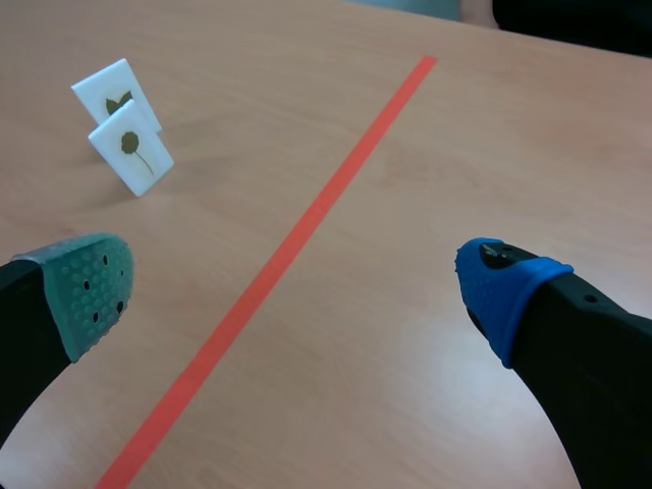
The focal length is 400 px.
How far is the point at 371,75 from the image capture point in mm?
524

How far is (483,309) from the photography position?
102 millimetres

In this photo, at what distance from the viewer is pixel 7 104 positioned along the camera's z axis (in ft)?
1.823

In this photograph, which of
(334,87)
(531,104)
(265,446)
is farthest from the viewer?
(334,87)

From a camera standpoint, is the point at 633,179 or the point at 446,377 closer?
the point at 446,377

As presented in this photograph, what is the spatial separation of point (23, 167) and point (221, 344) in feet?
1.192

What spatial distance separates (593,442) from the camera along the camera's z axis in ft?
0.233

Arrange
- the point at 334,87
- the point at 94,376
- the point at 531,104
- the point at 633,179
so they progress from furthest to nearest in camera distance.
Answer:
the point at 334,87
the point at 531,104
the point at 633,179
the point at 94,376

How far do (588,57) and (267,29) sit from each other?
0.454 metres

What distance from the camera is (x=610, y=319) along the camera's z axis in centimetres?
6.6

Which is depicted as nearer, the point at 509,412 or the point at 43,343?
the point at 43,343

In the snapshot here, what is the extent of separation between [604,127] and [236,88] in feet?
1.467

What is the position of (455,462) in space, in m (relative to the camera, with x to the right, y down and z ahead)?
(0.084, 0.150, 0.269)

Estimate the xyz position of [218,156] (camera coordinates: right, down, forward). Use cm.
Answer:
(-13.1, -9.9, 45.8)

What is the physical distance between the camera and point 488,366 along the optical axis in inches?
11.92

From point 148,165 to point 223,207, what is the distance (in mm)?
97

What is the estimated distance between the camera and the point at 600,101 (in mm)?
460

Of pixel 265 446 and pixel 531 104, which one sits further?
pixel 531 104

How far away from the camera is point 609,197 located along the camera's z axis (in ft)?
1.257

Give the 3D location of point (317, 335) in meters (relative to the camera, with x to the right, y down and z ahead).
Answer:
(-0.012, 0.076, 0.327)

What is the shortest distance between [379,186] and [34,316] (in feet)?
1.180

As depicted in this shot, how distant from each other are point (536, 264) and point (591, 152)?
0.416 meters

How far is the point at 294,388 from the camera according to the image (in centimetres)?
30.5
